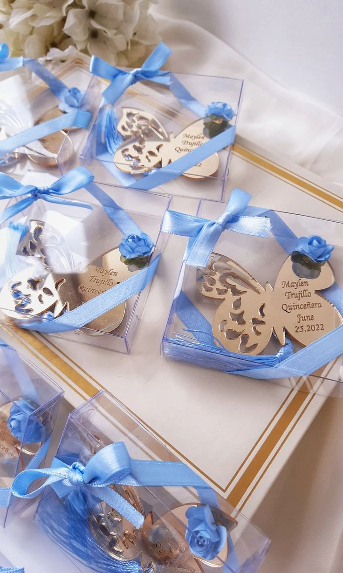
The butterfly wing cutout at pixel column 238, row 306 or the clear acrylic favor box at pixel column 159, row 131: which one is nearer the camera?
The butterfly wing cutout
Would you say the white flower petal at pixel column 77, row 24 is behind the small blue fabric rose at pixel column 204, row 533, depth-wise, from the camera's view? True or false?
True
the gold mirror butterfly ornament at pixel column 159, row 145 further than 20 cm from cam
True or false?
True
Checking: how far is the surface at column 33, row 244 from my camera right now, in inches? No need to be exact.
15 in
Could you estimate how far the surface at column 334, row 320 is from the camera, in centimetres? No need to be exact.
35 cm
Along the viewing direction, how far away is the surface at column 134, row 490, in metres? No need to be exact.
0.31 m
